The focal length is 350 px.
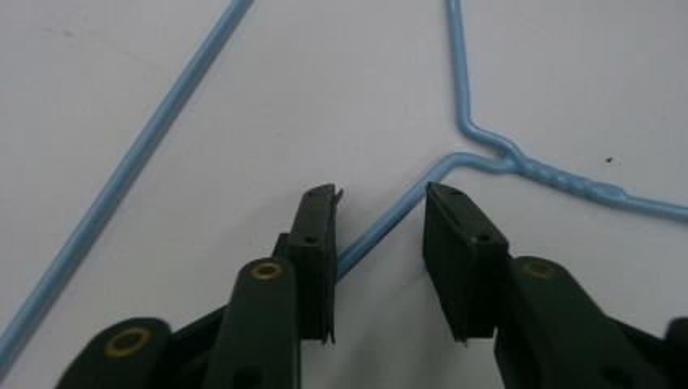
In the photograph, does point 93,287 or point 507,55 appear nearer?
point 93,287

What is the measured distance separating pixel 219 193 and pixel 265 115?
0.104ft

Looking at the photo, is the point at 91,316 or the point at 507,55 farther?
the point at 507,55

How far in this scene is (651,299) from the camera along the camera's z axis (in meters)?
0.102

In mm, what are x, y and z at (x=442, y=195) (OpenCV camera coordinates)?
(24, 0, 86)

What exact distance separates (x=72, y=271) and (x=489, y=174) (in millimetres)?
137

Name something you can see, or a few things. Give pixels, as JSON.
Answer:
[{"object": "hanger", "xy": [148, 136]}]

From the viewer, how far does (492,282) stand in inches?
2.79

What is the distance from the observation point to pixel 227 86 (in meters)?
0.129

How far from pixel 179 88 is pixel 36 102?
0.054m

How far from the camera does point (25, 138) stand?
0.125m

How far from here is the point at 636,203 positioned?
0.109 metres

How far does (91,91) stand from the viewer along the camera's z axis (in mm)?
131

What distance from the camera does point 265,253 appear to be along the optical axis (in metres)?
0.110

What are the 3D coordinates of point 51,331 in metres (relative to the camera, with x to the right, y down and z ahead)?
(-0.088, 0.041, 0.105)

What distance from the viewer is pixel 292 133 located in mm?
122

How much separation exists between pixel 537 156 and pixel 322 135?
7.3cm
